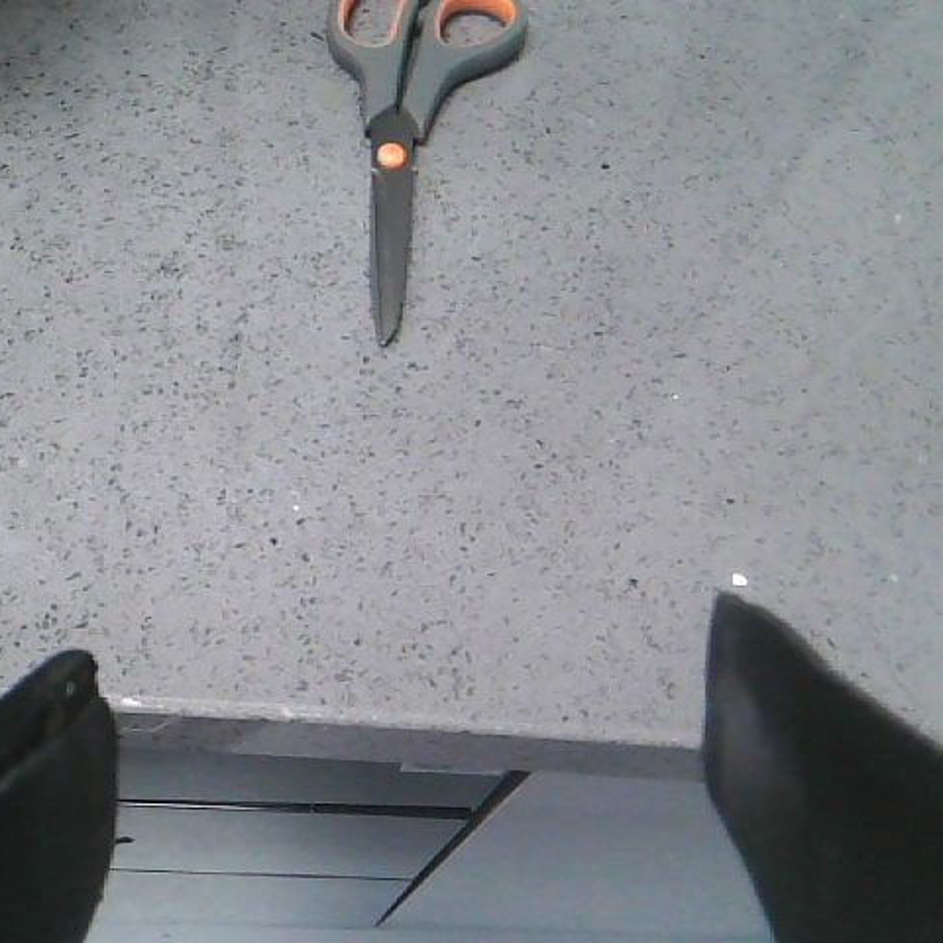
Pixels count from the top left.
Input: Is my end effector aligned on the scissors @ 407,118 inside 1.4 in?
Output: no
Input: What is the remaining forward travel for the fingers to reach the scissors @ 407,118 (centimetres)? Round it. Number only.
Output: 28
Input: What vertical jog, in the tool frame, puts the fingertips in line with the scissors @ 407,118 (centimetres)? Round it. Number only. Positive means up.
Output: 6
